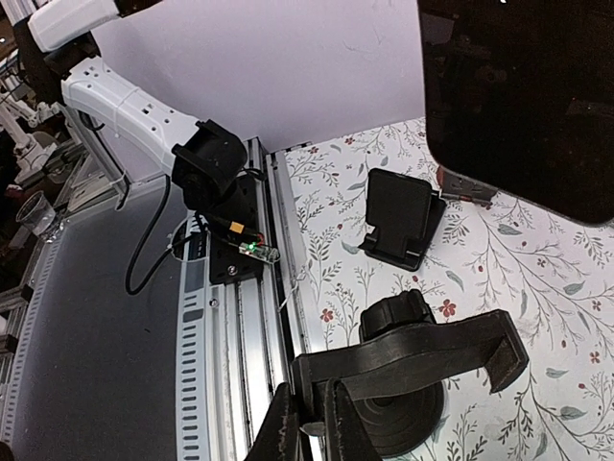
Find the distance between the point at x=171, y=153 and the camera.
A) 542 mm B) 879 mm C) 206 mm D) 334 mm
D)
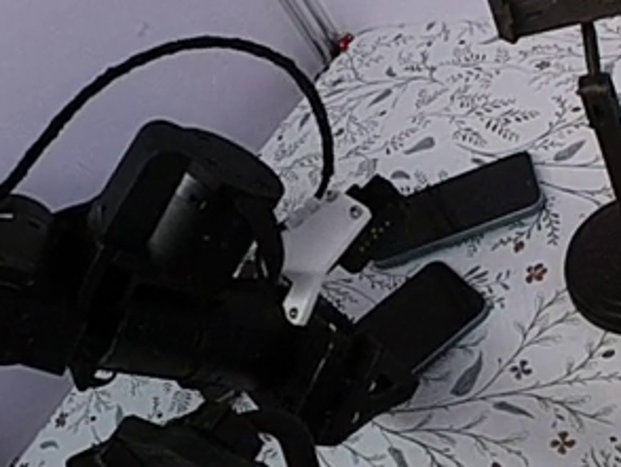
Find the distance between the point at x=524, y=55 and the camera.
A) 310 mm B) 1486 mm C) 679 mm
C)
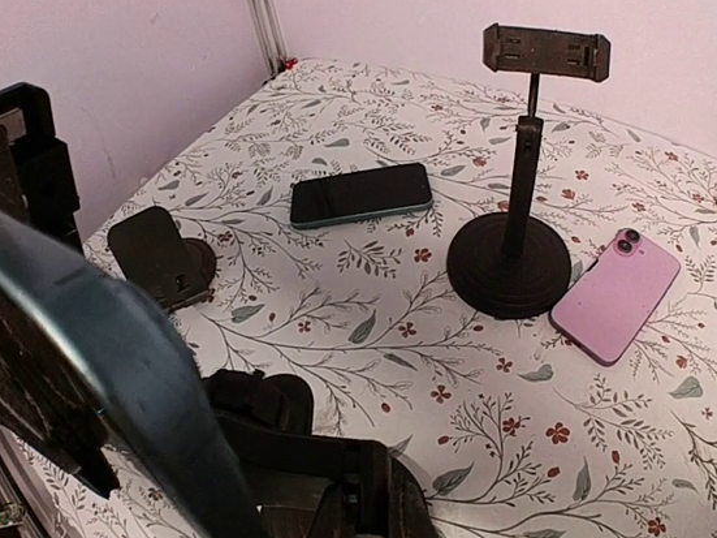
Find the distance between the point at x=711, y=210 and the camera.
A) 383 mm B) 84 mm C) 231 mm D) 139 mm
A)
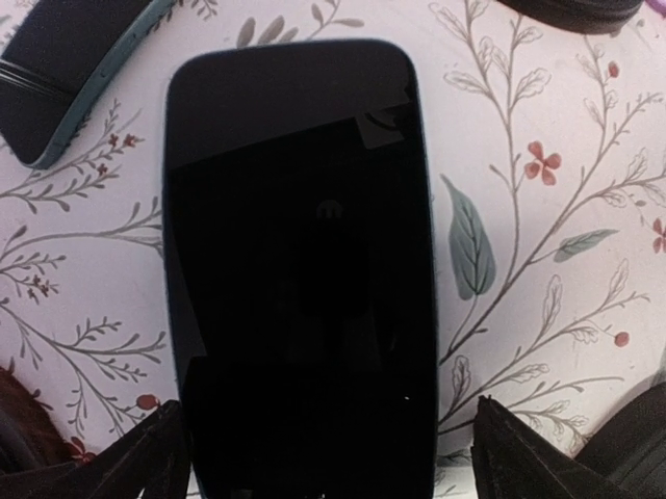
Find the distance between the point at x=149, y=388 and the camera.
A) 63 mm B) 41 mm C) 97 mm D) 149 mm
C)
